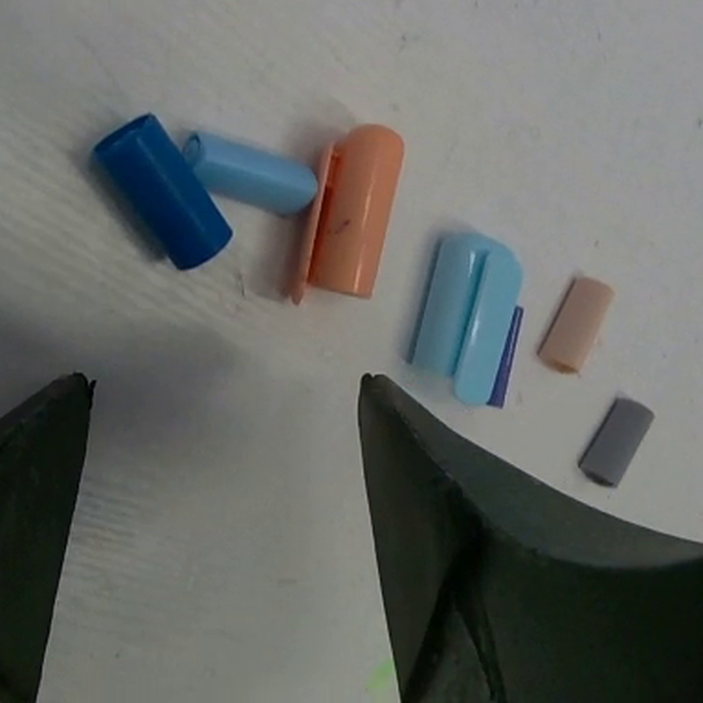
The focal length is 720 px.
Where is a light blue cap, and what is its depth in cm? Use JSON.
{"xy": [248, 175], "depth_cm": 15.7}
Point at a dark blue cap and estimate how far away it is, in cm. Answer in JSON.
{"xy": [138, 153], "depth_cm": 14.0}
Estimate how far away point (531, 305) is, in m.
0.223
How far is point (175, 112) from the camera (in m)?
0.158
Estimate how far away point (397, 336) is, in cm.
19.6
